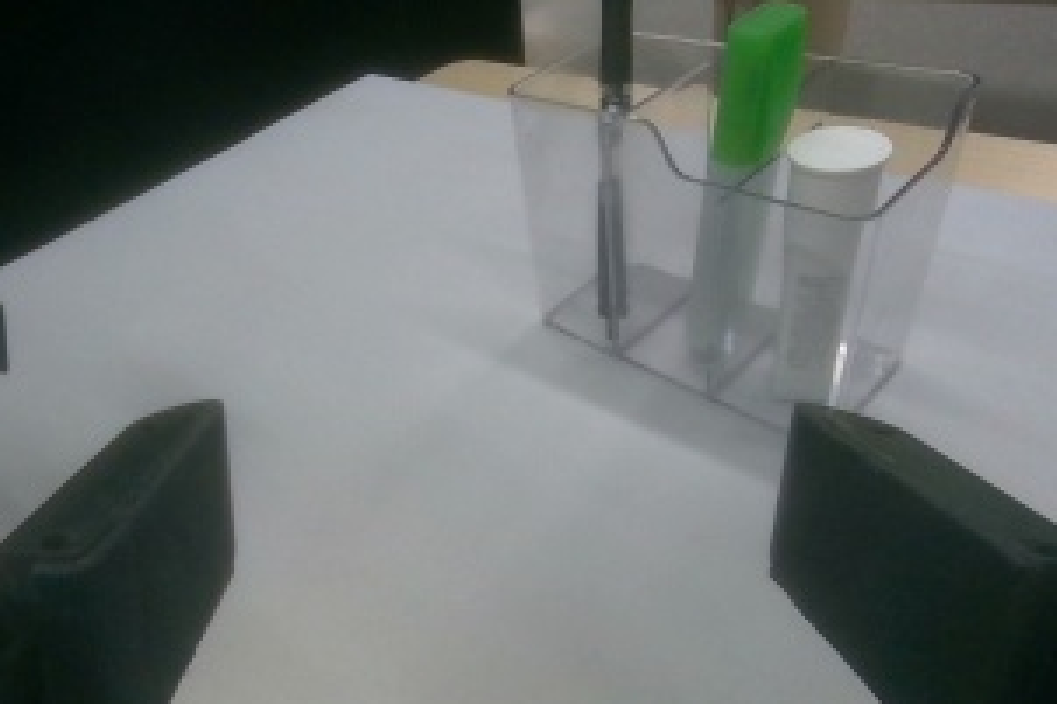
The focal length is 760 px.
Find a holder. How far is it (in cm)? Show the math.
Pixel: (750, 295)
Endpoints: (530, 208), (930, 255)
Span in pixels = √((930 - 530)² + (255 - 208)²) = 403 px
Physical span ≈ 13.0 cm
Depth = focal length · physical span / span in pixels = 760 · 13.0 / 403 = 24.5 cm
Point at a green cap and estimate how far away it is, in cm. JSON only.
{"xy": [764, 33], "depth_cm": 20.5}
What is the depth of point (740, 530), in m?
0.233
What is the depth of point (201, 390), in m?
0.338
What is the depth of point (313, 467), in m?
0.289
